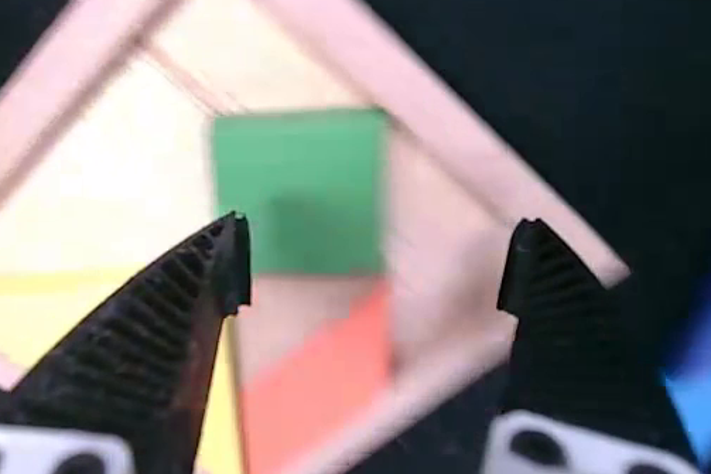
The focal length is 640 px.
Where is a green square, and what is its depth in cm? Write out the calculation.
Pixel: (300, 191)
Endpoints: (214, 189), (382, 192)
Apparent size = sqrt((382 - 214)^2 + (192 - 189)^2) = 168 px
Actual size ≈ 3.6 cm
Distance from the camera = focal length * actual size / apparent size = 640 * 3.6 / 168 = 13.7 cm
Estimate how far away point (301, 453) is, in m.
0.170
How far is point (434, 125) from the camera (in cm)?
13.4
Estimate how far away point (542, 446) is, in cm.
7.6
